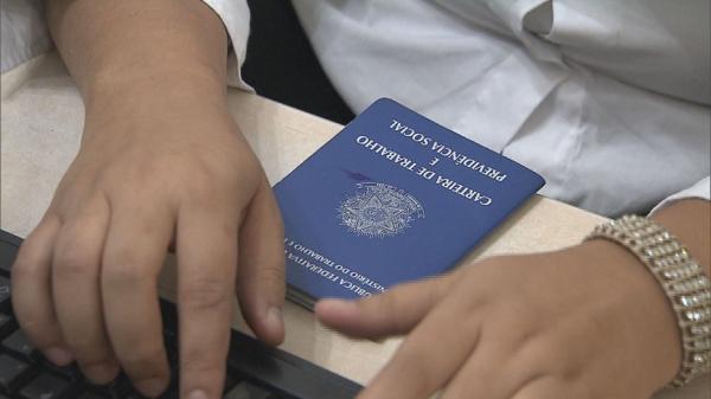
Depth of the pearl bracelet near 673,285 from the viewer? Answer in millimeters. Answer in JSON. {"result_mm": 496}
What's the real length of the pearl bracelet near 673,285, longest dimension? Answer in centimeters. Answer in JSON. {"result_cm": 6.3}
